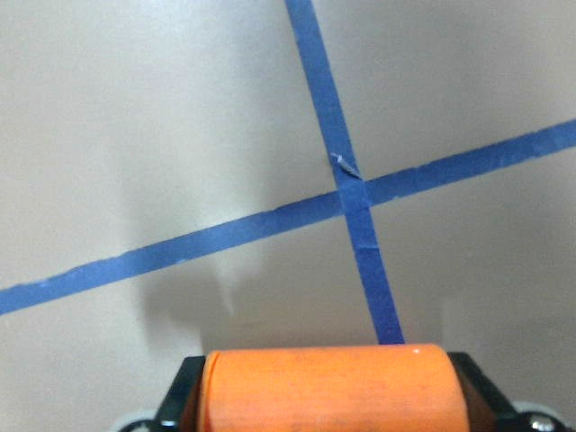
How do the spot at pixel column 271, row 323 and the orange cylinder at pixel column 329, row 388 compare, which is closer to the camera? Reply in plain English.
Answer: It's the orange cylinder at pixel column 329, row 388.
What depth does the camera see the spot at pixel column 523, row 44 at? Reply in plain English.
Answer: Somewhere near 16 cm.
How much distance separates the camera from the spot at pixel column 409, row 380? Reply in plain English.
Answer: Maybe 13 cm.
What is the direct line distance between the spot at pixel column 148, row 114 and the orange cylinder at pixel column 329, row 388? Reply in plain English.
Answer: ~12 cm
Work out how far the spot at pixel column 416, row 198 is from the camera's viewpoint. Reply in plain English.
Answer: The spot at pixel column 416, row 198 sits about 16 cm away.
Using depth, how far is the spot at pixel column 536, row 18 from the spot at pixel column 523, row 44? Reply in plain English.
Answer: roughly 1 cm
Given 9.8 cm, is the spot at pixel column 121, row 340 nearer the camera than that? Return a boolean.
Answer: False
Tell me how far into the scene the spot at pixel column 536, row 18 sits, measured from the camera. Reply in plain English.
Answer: That's 16 cm.
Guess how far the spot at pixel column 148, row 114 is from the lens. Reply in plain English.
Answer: It's 17 cm away.
